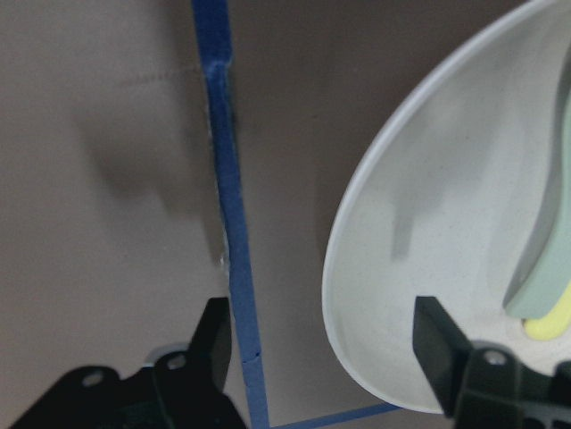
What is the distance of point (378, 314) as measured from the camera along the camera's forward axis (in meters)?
0.19

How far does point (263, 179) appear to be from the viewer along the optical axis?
0.498ft

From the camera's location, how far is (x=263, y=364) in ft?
0.67

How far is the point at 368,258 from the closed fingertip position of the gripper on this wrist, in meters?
0.04

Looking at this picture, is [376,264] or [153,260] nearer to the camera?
[153,260]

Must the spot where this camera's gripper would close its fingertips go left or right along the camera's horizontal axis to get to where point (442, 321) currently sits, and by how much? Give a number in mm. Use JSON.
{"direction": "right", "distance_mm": 35}

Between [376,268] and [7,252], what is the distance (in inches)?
5.62

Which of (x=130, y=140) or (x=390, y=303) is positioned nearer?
(x=130, y=140)

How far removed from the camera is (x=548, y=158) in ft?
0.56

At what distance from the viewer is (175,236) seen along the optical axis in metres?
0.16

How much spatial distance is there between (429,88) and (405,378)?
13.5 cm

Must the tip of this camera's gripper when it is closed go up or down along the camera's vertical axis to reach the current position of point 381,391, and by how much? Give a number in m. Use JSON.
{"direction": "down", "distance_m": 0.041}

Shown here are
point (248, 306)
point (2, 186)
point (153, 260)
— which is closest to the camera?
point (2, 186)

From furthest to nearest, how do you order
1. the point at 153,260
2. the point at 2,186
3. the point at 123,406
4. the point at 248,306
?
the point at 248,306 > the point at 153,260 > the point at 2,186 > the point at 123,406

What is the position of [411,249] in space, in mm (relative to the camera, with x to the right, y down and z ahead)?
(52, 16, 184)

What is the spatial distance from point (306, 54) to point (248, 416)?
0.18 metres

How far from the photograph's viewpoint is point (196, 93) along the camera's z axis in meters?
0.13

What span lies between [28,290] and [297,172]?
0.360 feet

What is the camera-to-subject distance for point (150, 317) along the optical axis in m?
0.17

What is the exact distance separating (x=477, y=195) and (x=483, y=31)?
0.216 ft

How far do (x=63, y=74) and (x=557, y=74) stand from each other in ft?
0.55

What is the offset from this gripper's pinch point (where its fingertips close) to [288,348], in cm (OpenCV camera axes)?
(-1.3, 2.6, 4.2)

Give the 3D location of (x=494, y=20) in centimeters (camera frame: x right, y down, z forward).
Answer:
(6.7, -6.4, 13.9)

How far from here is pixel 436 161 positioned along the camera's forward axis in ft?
0.54

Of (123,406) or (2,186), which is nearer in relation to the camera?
(123,406)

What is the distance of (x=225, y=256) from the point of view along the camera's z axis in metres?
0.17

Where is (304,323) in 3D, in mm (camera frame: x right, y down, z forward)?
(6, 51, 194)
